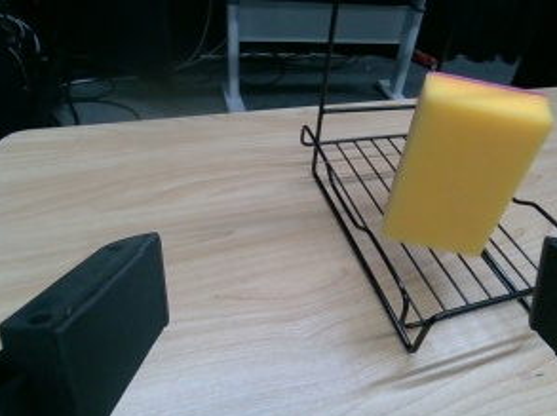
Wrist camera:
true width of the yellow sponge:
69 millimetres.
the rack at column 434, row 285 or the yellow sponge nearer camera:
The yellow sponge.
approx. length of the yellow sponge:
110 millimetres.
